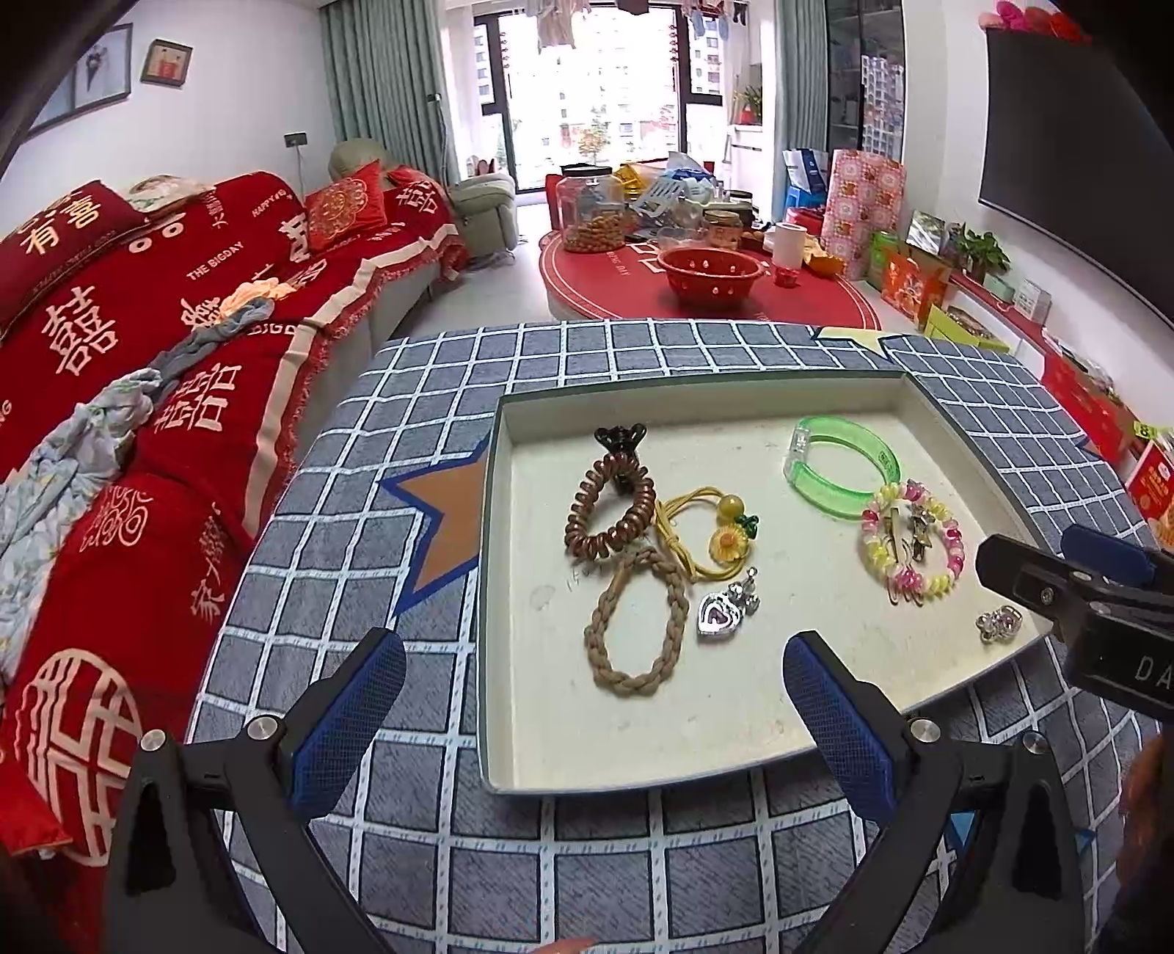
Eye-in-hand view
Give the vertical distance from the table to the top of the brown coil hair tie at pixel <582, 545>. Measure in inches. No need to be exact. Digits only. 1
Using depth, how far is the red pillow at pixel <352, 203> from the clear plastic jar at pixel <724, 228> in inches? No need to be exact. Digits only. 62
